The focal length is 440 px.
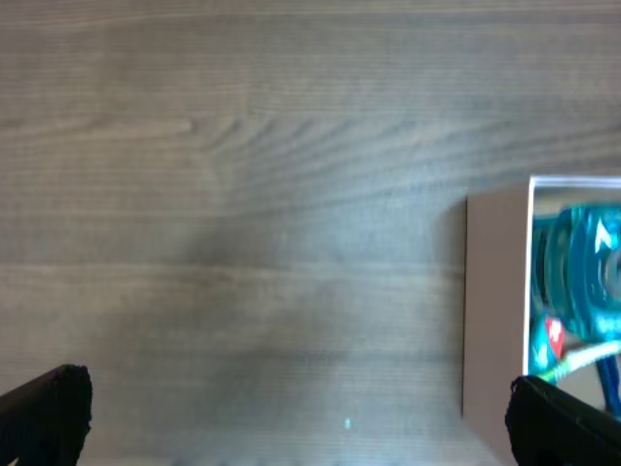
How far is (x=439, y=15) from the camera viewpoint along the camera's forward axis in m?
0.374

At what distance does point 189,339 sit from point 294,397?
0.326 feet

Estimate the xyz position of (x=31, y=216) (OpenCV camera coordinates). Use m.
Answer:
(-0.237, -0.014, 0.363)

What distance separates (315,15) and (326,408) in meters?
0.330

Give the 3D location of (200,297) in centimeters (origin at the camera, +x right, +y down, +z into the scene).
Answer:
(-9.2, 5.4, 36.2)

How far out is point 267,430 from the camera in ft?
1.174

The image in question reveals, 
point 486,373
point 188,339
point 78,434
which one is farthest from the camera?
point 188,339

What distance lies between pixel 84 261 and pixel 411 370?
287 mm

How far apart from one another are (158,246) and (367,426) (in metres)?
0.228

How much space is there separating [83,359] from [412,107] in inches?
13.69

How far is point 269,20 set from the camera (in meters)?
0.373

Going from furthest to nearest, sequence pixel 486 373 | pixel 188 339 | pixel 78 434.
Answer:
pixel 188 339 → pixel 486 373 → pixel 78 434

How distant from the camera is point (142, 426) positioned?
0.357m

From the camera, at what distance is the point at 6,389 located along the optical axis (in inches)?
14.05

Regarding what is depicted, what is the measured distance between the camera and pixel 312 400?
0.359 meters

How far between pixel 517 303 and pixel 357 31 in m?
0.253

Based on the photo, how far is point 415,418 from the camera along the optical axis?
1.180 ft

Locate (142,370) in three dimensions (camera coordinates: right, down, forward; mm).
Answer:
(-140, 115, 359)

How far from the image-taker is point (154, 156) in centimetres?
36.7

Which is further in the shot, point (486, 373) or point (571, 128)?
point (571, 128)

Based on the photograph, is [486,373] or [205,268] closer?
[486,373]

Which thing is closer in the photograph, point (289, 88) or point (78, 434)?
point (78, 434)

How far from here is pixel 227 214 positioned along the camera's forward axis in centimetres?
36.5
